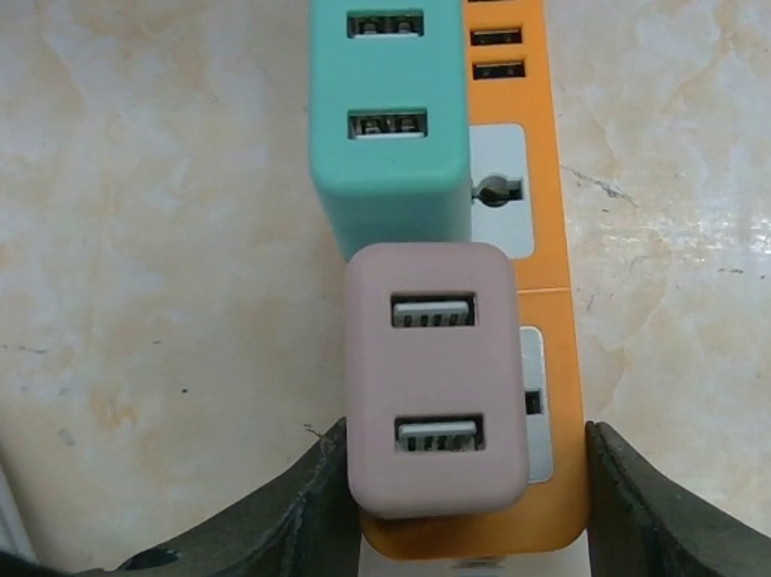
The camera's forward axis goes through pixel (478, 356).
Operator: What is the 3D position of the orange power strip relative to the camera, given as x, y, z in cm with axes x forward, y right, z down?
Robot: (13.1, 1.3, 3.4)
